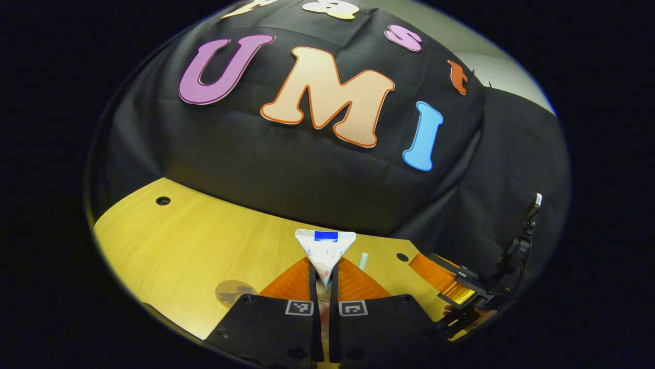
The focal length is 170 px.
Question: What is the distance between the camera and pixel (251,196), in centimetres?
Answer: 49.0 cm

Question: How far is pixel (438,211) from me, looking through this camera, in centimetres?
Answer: 63.1 cm

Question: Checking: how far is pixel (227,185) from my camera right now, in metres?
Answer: 0.459 m

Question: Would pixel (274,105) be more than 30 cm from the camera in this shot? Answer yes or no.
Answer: yes

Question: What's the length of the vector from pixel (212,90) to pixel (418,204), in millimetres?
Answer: 873 mm

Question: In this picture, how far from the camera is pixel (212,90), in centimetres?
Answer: 30.7 cm

